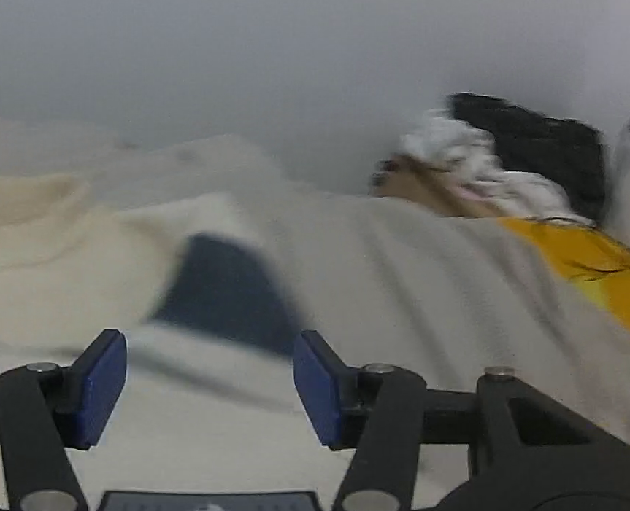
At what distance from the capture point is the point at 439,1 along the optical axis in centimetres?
107.4

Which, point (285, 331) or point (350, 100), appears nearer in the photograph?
point (285, 331)

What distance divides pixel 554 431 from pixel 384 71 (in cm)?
113.2

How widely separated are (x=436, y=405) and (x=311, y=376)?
3.5 centimetres

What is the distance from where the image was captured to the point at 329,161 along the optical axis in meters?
1.205

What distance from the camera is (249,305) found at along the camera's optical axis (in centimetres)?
37.9

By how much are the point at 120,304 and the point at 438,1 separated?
983 mm

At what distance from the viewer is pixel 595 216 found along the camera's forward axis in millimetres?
1116

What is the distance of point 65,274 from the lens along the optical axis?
0.410 metres

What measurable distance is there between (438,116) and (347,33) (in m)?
0.264

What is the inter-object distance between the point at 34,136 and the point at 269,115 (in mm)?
618

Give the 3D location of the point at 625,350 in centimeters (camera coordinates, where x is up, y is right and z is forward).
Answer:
(-10.4, 33.5, 51.1)

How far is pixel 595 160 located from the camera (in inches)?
45.85

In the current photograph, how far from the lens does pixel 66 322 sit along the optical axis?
37.0 centimetres

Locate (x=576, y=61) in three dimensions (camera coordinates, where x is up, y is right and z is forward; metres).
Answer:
(0.465, 0.681, 1.210)

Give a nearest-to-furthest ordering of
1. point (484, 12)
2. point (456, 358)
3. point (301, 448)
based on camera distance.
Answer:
1. point (301, 448)
2. point (456, 358)
3. point (484, 12)

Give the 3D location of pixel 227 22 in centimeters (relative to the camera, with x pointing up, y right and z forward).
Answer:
(46.5, -16.4, 101.3)

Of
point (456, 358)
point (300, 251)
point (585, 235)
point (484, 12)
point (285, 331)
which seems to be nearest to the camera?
point (285, 331)

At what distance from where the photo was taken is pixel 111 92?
1036 mm

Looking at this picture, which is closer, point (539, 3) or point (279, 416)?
point (279, 416)

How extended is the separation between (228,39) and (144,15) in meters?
0.177

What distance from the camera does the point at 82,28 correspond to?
0.958m

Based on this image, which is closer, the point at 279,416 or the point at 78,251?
the point at 279,416
